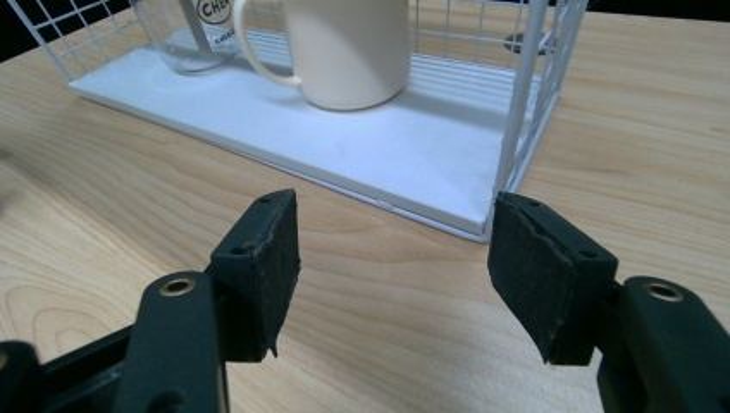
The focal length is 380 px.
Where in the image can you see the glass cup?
[185,33]

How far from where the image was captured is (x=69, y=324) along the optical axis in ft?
0.611

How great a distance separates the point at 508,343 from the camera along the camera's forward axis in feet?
0.515

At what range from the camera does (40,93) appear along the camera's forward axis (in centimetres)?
37.2

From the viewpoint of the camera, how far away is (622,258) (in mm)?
178

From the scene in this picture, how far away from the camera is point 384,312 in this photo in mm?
172

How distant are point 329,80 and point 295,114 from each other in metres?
0.039

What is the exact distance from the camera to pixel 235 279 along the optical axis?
7.0cm

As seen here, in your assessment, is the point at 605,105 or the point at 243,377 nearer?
the point at 243,377

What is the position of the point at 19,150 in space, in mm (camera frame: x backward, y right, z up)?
(-303, -281, 45)

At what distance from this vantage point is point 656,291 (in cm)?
6.7

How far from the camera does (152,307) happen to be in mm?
61

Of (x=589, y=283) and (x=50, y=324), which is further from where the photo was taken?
(x=50, y=324)

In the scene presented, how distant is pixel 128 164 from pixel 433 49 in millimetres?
273

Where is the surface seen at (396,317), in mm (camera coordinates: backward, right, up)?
(-170, 15, -51)

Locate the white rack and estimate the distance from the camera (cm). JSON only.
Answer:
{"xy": [362, 155], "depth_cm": 22.5}

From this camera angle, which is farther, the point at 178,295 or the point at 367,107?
the point at 367,107

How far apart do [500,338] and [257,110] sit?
21.7cm

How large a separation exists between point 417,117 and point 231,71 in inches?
6.95
